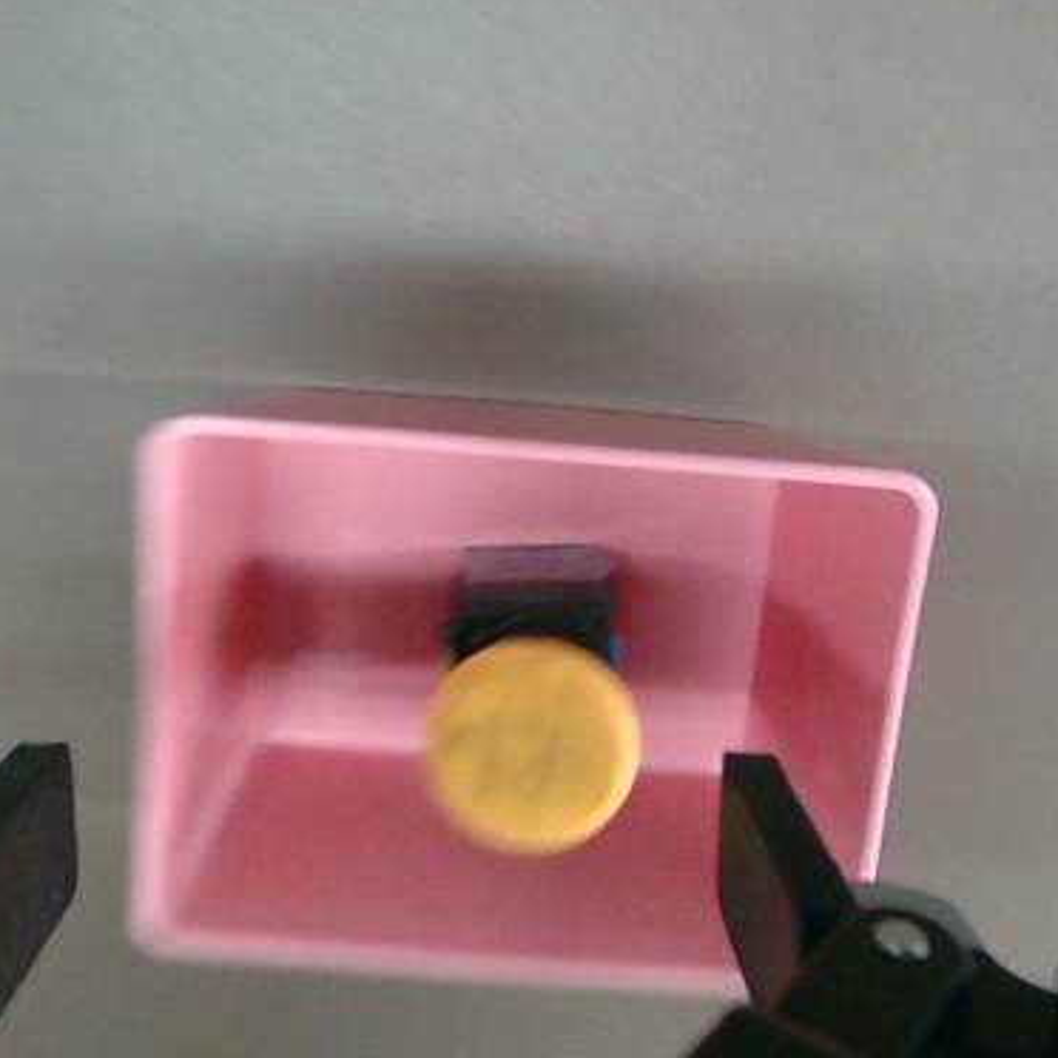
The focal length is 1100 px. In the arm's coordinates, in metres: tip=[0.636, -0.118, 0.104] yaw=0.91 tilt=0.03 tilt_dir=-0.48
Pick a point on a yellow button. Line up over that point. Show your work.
Yellow button: at (533, 723)
Going straight down, the gripper lands at: (428, 558)
Offset right in the image ≈ 0.022 m
Offset up in the image ≈ -0.007 m
Image right, in the arm's axes = (cos(yaw), sin(yaw)) = (cos(0.91), sin(0.91)) = (0.614, 0.790)
Image up, in the arm's axes = (-sin(yaw), cos(yaw)) = (-0.790, 0.614)
Move = offset right × image right + offset up × image up = 0.022 × (0.614, 0.790) + (-0.007) × (-0.790, 0.614) = (0.019, 0.013) m
New position = tip + move = (0.636, -0.118) + (0.019, 0.013) = (0.655, -0.105) m
Length of the move = √(0.019² + 0.013²) = 0.023 m
Lined up already (within 0.02 m)? 0.023 ≥ 0.02, so no
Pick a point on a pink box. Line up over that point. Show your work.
Pink box: at (305, 519)
Going straight down, the gripper lands at: (428, 558)
Offset right in the image ≈ -0.029 m
Offset up in the image ≈ 0.010 m
Image right, in the arm's axes = (cos(yaw), sin(yaw)) = (cos(0.91), sin(0.91)) = (0.614, 0.790)
Image up, in the arm's axes = (-sin(yaw), cos(yaw)) = (-0.790, 0.614)
Move = offset right × image right + offset up × image up = -0.029 × (0.614, 0.790) + 0.010 × (-0.790, 0.614) = (-0.026, -0.017) m
New position = tip + move = (0.636, -0.118) + (-0.026, -0.017) = (0.610, -0.135) m
Length of the move = √((-0.026)² + (-0.017)²) = 0.031 m
Lined up already (within 0.02 m)? 0.031 ≥ 0.02, so no
